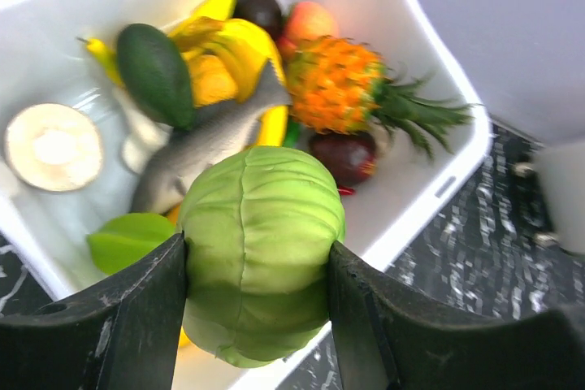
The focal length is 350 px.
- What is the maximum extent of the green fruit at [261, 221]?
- 8.2 cm
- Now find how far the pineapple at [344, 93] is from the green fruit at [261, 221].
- 26.5 cm
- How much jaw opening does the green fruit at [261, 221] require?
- 5.2 cm
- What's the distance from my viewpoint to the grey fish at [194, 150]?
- 33.8 cm
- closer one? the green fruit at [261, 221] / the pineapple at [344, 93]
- the green fruit
